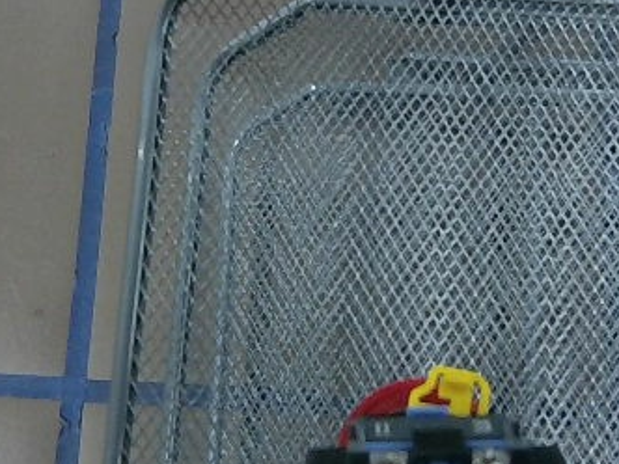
<question>Is the spot at pixel (567,323) in excess of 9 inches from the lens?</question>
<answer>Yes</answer>
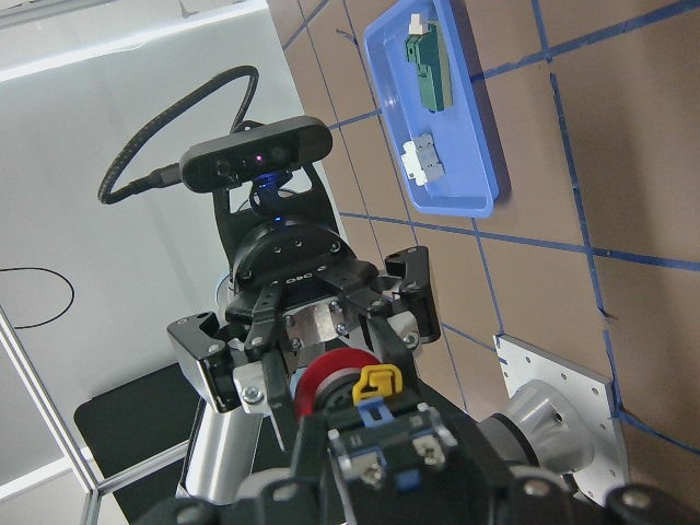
<question>Is the spot at pixel (283,26) in excess of 30 inches from the lens?</question>
<answer>Yes</answer>
